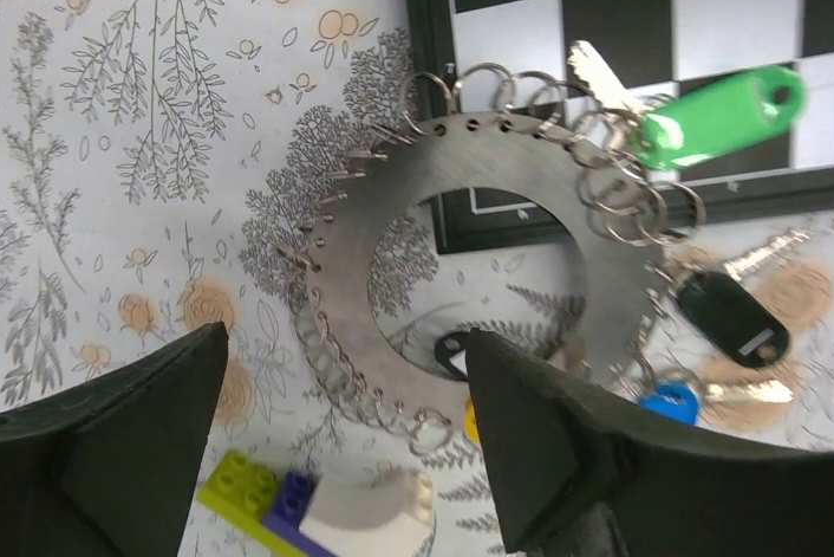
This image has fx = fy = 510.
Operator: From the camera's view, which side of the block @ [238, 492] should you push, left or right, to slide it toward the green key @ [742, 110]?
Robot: left
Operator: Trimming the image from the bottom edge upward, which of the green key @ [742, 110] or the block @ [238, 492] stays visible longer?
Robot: the green key
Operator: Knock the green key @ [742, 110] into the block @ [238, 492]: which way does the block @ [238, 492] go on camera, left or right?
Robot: left
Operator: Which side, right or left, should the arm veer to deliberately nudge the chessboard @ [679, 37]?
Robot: right
